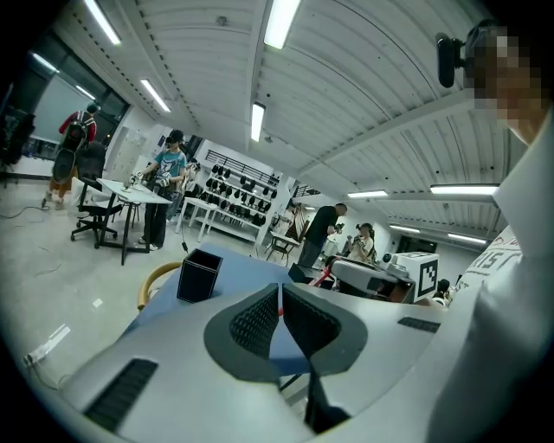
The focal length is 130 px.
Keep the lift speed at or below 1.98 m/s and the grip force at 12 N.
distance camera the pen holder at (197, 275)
0.27m.

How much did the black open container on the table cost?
Can't tell from the photo.

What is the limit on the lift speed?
The lift speed limit is 1.98 m/s.

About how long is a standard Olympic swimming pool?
A standard Olympic swimming pool is 50 metres long.

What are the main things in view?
Gripper jaws, a black open container, tables, chairs, people, shelves and ceiling lights.

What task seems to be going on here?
Someone seems to be using a gripper at a table with a black container on it, though the exact task isn't clear.

